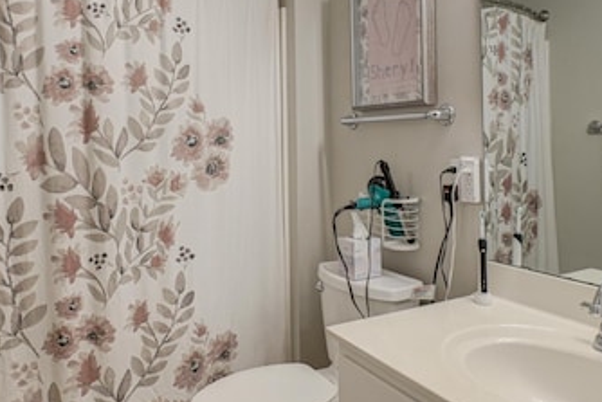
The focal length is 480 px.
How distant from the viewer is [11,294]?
1696 mm

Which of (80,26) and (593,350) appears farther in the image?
(80,26)

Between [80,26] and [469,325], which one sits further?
[80,26]

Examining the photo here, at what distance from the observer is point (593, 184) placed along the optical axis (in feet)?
3.95

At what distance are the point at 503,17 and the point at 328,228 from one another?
3.80 ft

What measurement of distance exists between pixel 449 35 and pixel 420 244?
2.32ft

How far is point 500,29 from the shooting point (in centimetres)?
135

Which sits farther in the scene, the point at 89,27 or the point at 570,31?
the point at 89,27

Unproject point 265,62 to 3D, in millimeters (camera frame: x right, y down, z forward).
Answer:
(-156, -621, 2072)

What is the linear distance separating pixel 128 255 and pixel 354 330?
98 cm

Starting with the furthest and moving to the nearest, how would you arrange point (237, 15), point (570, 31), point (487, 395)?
point (237, 15) → point (570, 31) → point (487, 395)

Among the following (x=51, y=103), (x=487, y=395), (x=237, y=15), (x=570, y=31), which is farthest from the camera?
(x=237, y=15)

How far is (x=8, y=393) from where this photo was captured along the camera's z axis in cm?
173

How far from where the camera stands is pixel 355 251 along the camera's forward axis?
1692 millimetres

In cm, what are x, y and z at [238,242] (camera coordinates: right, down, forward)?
(-26, 16, 208)

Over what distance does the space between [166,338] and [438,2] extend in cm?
158

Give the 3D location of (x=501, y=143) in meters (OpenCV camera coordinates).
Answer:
(0.58, -0.17, 1.39)

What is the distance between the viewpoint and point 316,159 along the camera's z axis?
6.98ft

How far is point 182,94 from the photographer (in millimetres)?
1891

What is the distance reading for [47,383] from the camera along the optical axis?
1.79 m

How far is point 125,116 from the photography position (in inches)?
70.5

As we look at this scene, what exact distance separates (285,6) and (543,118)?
122cm

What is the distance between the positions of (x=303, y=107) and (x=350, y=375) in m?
1.19
